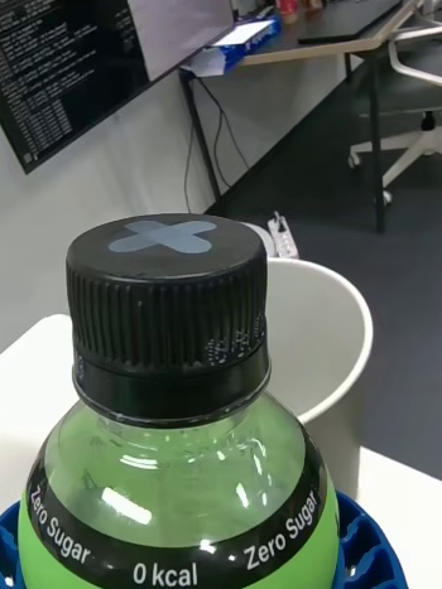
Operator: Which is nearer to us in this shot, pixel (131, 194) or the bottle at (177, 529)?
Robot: The bottle at (177, 529).
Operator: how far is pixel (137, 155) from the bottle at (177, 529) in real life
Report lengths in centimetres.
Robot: 215.5 cm.
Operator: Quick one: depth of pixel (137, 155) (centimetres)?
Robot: 211.8 cm.
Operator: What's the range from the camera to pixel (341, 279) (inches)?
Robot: 16.9 in.
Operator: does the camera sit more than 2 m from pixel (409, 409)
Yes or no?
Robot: No.
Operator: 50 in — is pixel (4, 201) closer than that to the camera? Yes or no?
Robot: No.
